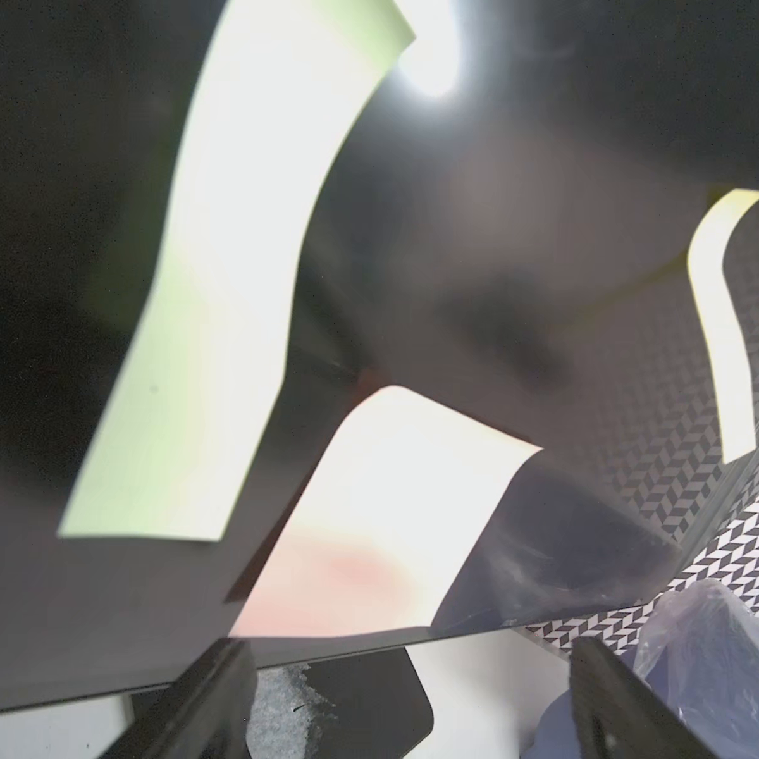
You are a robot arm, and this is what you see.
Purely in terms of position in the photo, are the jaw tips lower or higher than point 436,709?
higher
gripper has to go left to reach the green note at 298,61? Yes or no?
yes
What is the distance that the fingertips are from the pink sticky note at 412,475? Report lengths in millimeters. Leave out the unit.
40
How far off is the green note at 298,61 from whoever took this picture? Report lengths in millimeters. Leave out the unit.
59
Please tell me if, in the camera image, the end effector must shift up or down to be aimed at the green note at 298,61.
up
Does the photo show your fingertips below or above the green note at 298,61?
below
